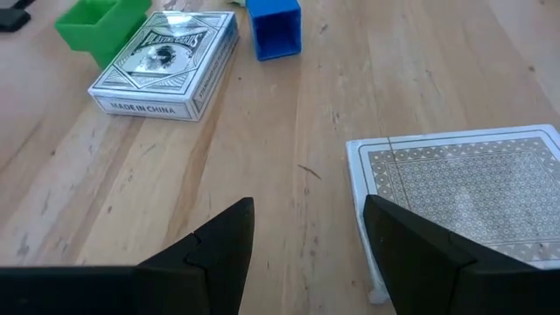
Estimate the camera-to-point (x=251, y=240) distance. ~96 millimeters
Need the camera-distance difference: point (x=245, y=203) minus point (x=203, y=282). ~41 millimeters
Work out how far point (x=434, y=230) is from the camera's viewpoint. ~74 millimeters
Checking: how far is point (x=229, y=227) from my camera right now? ~76 millimeters
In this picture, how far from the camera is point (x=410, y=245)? ~73 millimeters
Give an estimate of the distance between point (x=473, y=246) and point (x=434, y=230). ~10 millimeters
